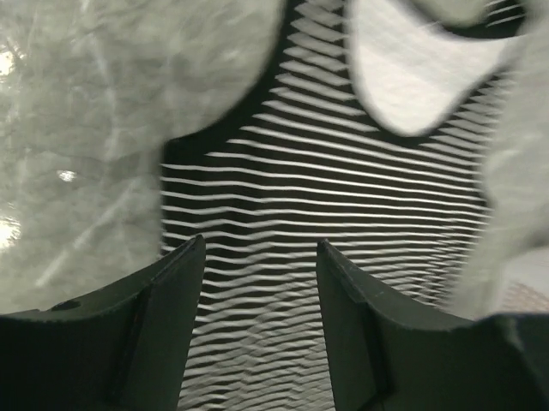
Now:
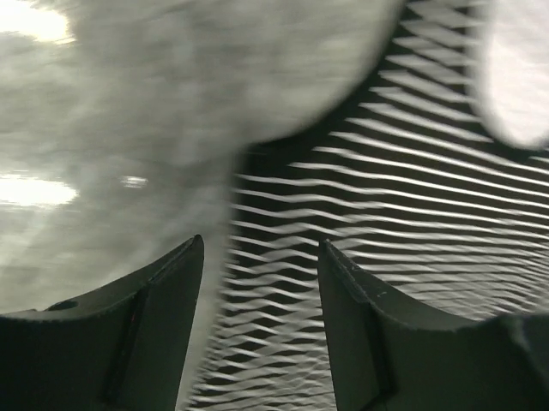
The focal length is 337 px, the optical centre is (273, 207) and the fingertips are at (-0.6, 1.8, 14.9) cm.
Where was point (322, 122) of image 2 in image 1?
[230, 119]
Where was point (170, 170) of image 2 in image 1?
[99, 165]
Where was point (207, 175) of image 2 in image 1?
[132, 168]
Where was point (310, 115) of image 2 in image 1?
[219, 113]
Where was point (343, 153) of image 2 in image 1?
[254, 144]
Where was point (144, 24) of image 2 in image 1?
[68, 43]
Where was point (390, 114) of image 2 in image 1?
[290, 110]
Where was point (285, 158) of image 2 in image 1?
[202, 151]
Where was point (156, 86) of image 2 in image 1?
[82, 92]
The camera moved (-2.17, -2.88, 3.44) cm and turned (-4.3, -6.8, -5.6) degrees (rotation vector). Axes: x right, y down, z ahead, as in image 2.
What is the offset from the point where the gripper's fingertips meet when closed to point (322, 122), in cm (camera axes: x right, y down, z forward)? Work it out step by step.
Same point in image 1: (230, 119)
Lens distortion: small
With the camera's turn undone = (230, 119) rotated by (4.3, 6.8, 5.6) degrees = (280, 90)
Shift in x = 280 - 322 = -42 px
Pixels from centre = 280 - 273 = 7 px
Depth = (focal length * move right - pixels from centre * move ahead) / shift = (337 * (-2.17) - 7 * 3.44) / (-42) = (-731.29 - 24.08) / (-42) = -755.37 / (-42) = 18.0 cm
Right of the camera = (x - centre x) * depth / focal length = (322 - 273) * 18.0 / 337 = 2.6 cm
Down from the camera = (y - centre y) * depth / focal length = (122 - 207) * 18.0 / 337 = -4.5 cm
From the fingertips = (right, down, depth) - fingertips = (2.6, -4.5, 18.0) - (-0.6, 1.8, 14.9) = (3.2, -6.3, 3.1) cm
Between the fingers? no
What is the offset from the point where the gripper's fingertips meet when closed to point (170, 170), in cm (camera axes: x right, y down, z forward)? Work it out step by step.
Same point in image 1: (99, 165)
Lens distortion: small
With the camera's turn undone = (99, 165) rotated by (4.3, 6.8, 5.6) degrees = (151, 128)
Shift in y = 128 - 170 = -42 px
Pixels from centre = 128 - 207 = -79 px
Depth = (focal length * move down - pixels from centre * move ahead) / shift = (337 * (-2.88) - (-79) * 3.44) / (-42) = (-970.56 - (-271.76)) / (-42) = -698.8 / (-42) = 16.6 cm
Right of the camera = (x - centre x) * depth / focal length = (170 - 273) * 16.6 / 337 = -5.1 cm
Down from the camera = (y - centre y) * depth / focal length = (170 - 207) * 16.6 / 337 = -1.8 cm
From the fingertips = (right, down, depth) - fingertips = (-5.1, -1.8, 16.6) - (-0.6, 1.8, 14.9) = (-4.5, -3.6, 1.7) cm
Between the fingers? no
